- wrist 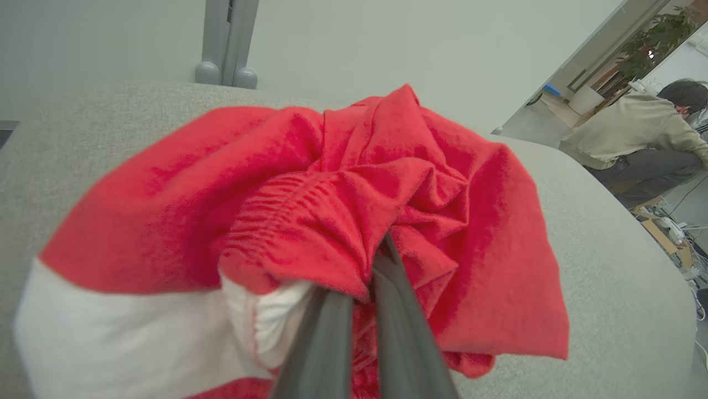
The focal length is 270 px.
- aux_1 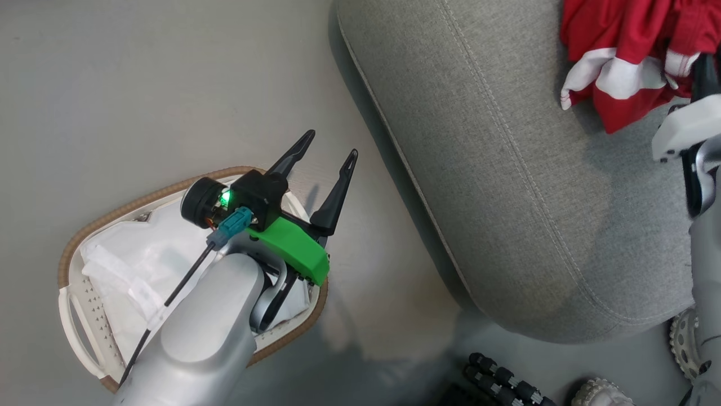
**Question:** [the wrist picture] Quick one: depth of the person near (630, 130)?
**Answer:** It's roughly 52.0 in from the lens.

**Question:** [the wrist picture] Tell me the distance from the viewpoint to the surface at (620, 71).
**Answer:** Approximately 115.4 in.

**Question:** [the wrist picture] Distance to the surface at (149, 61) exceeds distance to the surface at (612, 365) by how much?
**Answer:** The gap is 8.0 in.

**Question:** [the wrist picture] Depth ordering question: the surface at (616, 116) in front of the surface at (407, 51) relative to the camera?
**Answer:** No.

